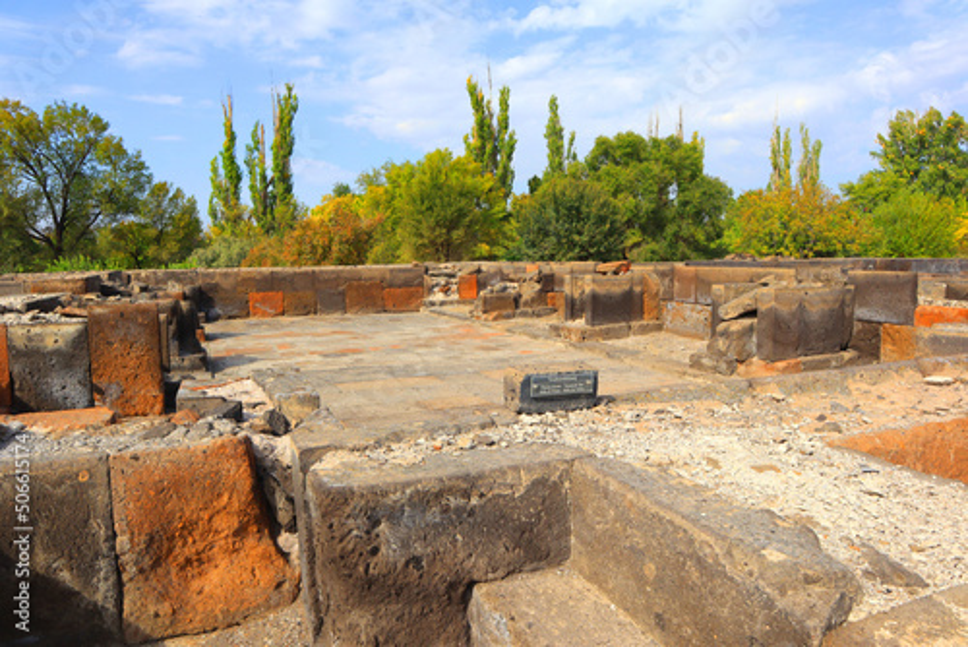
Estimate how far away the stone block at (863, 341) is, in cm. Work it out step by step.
Endpoints: (864, 321), (864, 358)
Actual span ≈ 34.2 cm
Span in the image = 358 - 321 = 37 px
Focal length ≈ 670 px
Distance = focal length · actual span / span in the image = 670 · 34.2 / 37 = 619.3 cm
